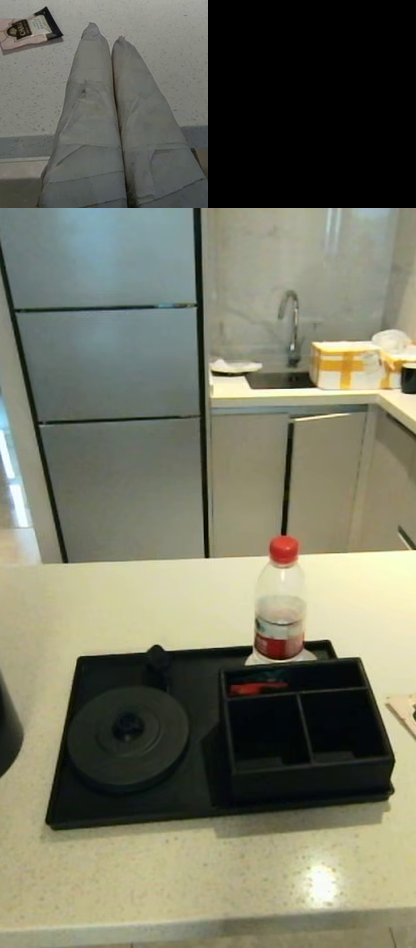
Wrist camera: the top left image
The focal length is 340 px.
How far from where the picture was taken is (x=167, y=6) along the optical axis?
56.7 centimetres

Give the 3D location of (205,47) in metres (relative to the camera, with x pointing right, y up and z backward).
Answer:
(0.142, 0.080, -0.484)

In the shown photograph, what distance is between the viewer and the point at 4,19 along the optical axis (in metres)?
0.524

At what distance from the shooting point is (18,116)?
0.383 m

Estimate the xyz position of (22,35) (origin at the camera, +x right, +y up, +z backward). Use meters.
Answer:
(-0.122, 0.102, -0.493)

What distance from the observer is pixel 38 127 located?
1.218ft

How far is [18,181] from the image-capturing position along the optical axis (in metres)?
1.383

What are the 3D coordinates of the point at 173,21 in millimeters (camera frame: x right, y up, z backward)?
(108, 131, -534)

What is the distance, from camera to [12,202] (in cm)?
131.5

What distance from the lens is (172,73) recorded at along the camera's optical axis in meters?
0.443

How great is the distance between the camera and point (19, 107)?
1.290ft

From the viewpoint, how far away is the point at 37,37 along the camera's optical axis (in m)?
0.492
